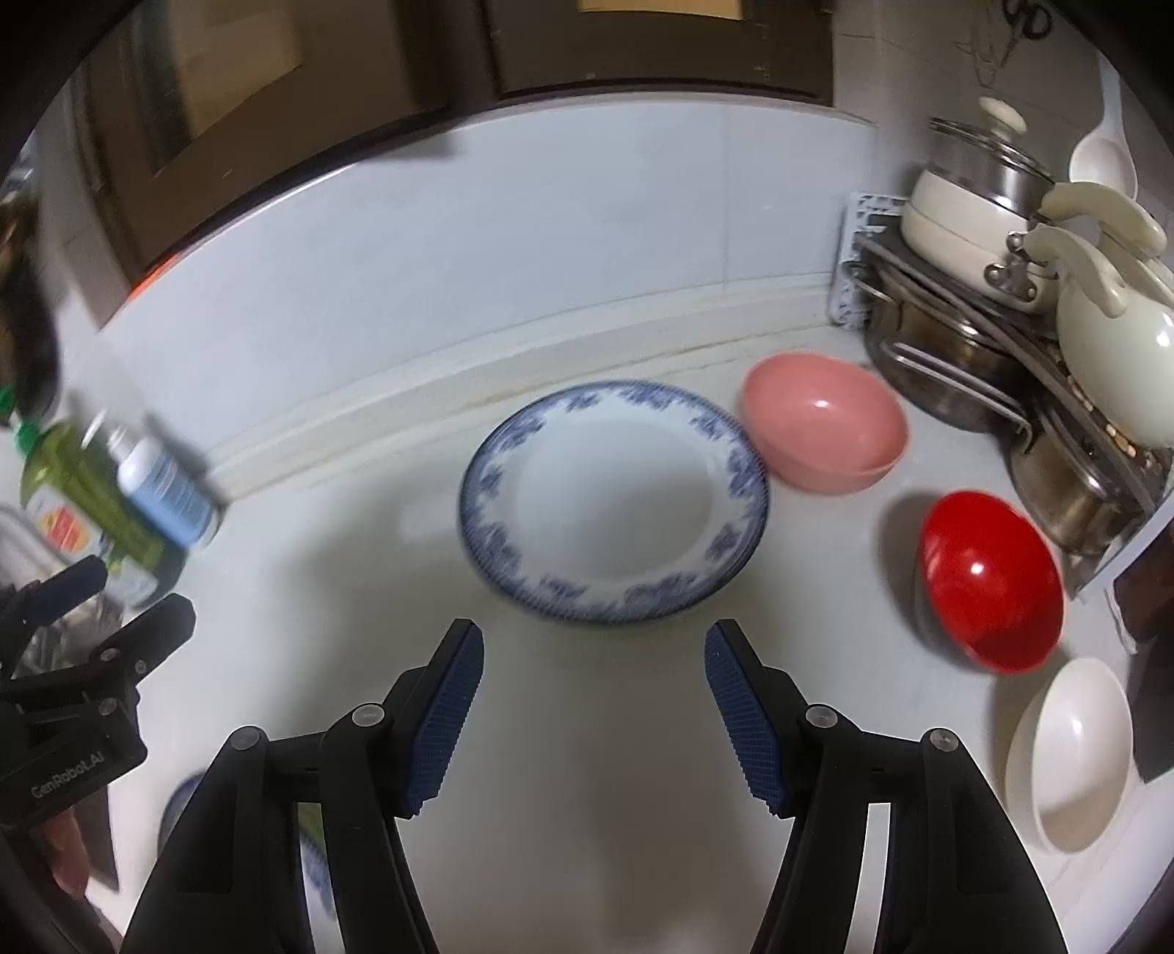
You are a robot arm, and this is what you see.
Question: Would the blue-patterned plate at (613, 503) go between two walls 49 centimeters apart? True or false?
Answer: true

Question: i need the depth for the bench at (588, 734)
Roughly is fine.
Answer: 22 centimeters

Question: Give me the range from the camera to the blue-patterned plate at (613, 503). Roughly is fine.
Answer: 32 centimeters

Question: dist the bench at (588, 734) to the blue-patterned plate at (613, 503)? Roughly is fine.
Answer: 16 centimeters

